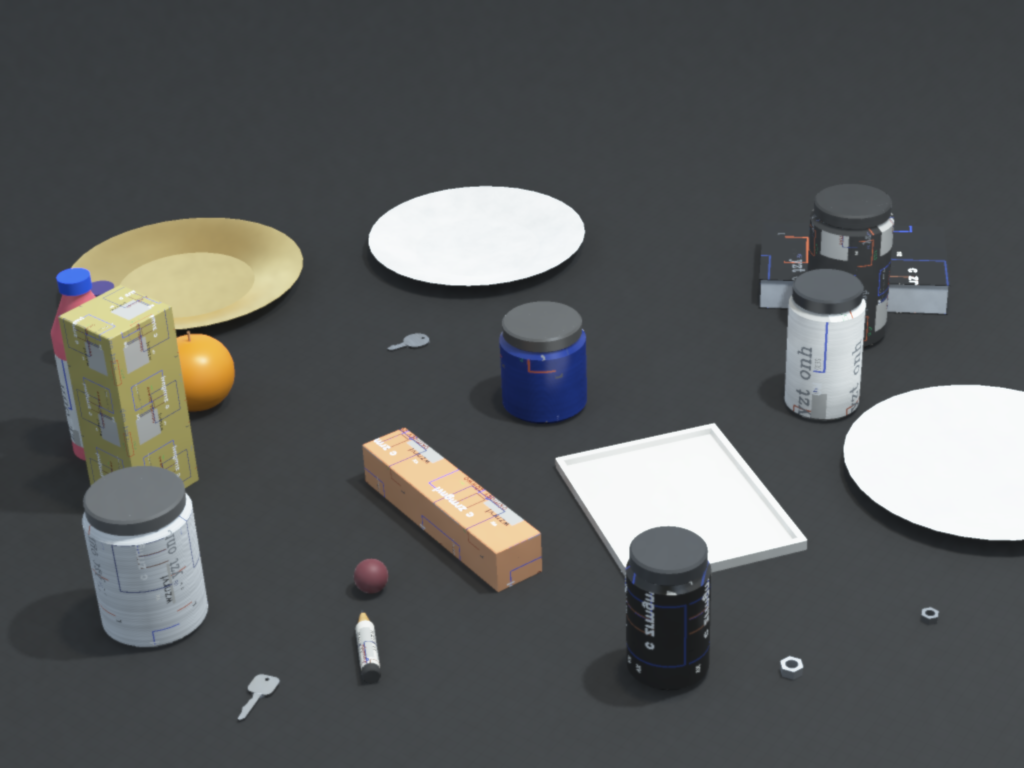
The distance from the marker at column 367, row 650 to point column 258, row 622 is 0.1m.
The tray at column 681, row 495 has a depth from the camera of 1.7m.
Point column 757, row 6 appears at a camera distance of 2.7m.
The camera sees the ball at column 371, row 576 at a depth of 1.6m.
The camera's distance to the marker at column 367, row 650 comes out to 1.5m.
